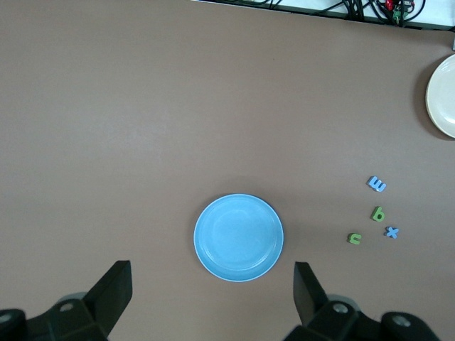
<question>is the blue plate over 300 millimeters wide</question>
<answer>No</answer>
